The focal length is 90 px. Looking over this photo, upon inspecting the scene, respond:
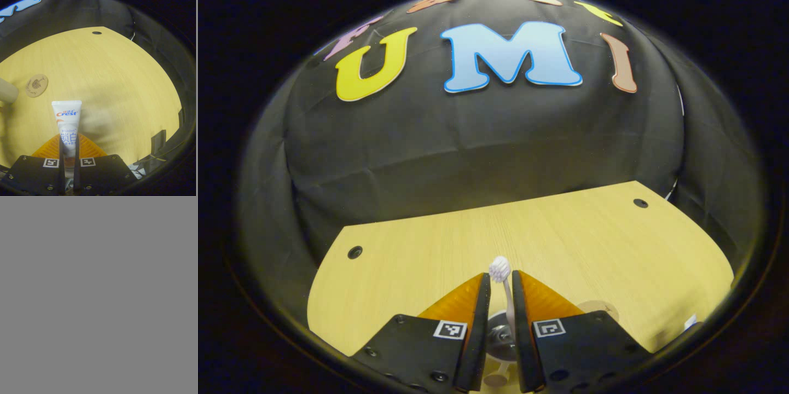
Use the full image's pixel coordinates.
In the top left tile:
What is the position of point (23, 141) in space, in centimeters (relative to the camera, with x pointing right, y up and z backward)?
(-20.8, -15.4, -16.1)

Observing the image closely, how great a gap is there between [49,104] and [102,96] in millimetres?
146

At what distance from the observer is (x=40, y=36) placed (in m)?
0.33

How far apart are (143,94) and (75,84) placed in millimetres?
203

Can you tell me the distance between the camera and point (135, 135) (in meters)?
0.20

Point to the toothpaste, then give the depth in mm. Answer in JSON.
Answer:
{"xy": [67, 119], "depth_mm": 114}

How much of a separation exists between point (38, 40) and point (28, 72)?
337mm

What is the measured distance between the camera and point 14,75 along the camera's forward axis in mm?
245

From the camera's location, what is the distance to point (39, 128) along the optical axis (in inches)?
7.26

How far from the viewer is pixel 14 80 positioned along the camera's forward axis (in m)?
0.23

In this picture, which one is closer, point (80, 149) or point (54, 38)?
point (80, 149)

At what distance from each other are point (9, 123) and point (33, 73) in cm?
23.8

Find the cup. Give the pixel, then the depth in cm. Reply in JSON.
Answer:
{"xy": [2, 90], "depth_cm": 13.5}

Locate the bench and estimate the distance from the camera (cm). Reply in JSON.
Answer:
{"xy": [111, 81], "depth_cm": 24.3}

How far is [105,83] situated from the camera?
0.24 meters

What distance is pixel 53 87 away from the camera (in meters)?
0.23

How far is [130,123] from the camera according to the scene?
0.21 meters

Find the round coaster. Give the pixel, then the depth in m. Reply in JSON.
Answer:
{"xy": [36, 85], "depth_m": 0.226}

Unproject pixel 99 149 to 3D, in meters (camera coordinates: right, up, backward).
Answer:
(0.008, -0.075, -0.097)

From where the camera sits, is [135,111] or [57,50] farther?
[57,50]
